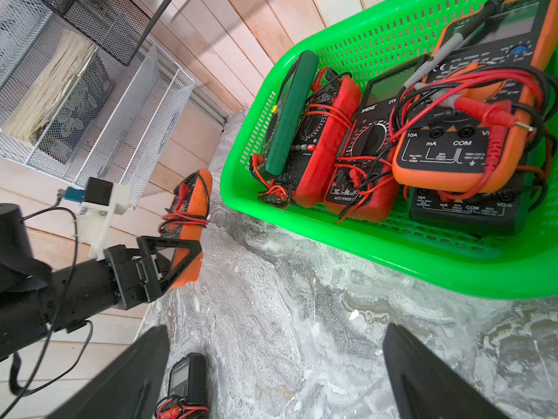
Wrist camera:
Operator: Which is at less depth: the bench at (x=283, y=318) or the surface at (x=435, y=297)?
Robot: It's the surface at (x=435, y=297).
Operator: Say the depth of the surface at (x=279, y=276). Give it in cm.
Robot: 35.1 centimetres or so.
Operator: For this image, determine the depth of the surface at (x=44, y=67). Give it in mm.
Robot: That's 391 millimetres.
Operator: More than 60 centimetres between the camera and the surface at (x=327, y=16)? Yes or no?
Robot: No.
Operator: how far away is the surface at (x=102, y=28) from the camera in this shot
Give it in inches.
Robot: 16.4 inches.
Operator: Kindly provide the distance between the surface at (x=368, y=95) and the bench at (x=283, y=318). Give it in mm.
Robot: Roughly 300 millimetres in a straight line.
